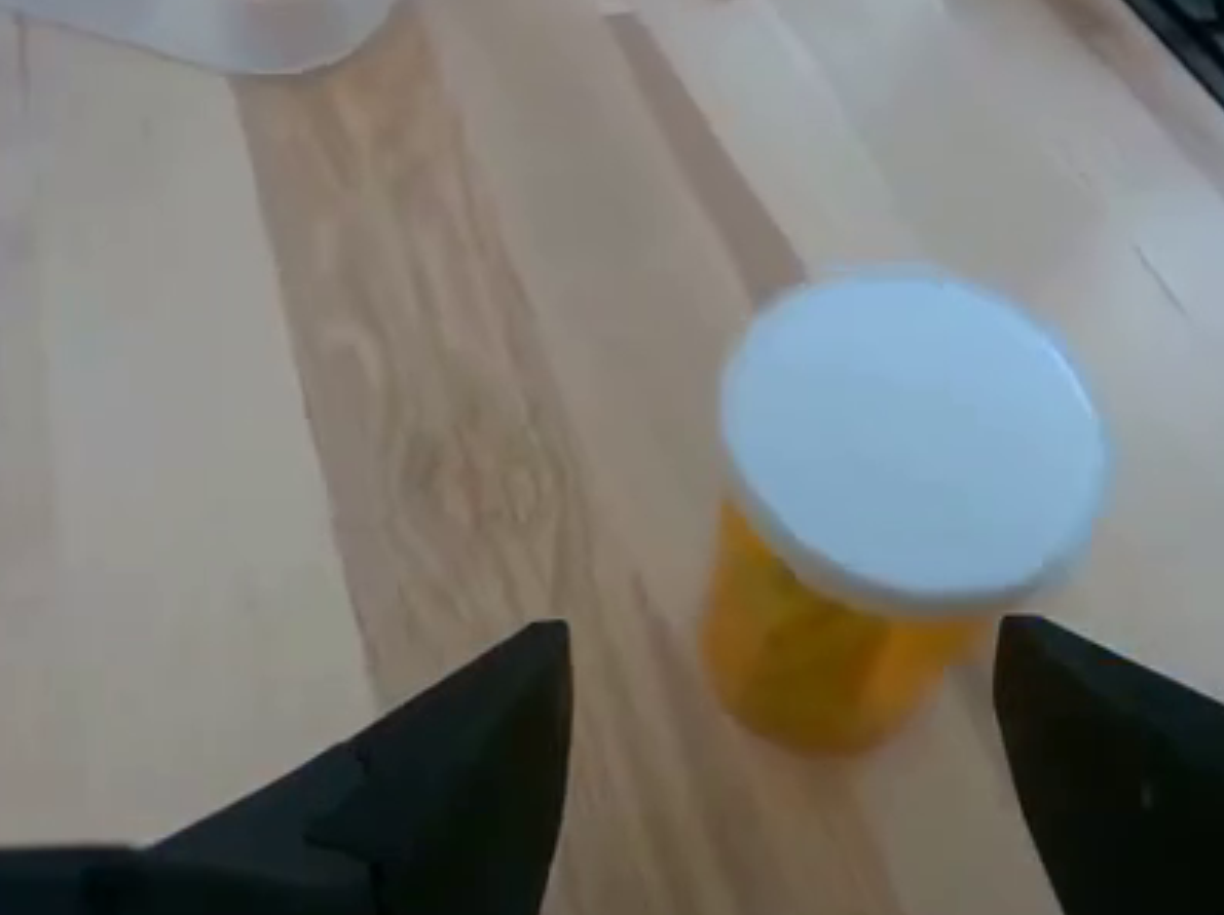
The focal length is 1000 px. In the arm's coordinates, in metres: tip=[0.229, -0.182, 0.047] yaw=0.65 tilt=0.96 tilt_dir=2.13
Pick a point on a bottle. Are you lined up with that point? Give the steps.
Bottle: pixel (907, 454)
Spot straight below the gripper: (720, 826)
Gap right in the picture ≈ 0.014 m
Gap up in the picture ≈ 0.025 m
Picture right, in the arm's axes = (cos(yaw), sin(yaw)) = (cos(0.65), sin(0.65)) = (0.796, 0.605)
Picture up, in the arm's axes = (-sin(yaw), cos(yaw)) = (-0.605, 0.796)
Move = gap right × picture right + gap up × picture up = 0.014 × (0.796, 0.605) + 0.025 × (-0.605, 0.796) = (-0.004, 0.028) m
New position = tip + move = (0.229, -0.182) + (-0.004, 0.028) = (0.225, -0.154) m
Distance to move = √((-0.004)² + 0.028²) = 0.028 m
Lined up (within 0.02 m)? 0.028 ≥ 0.02, so no
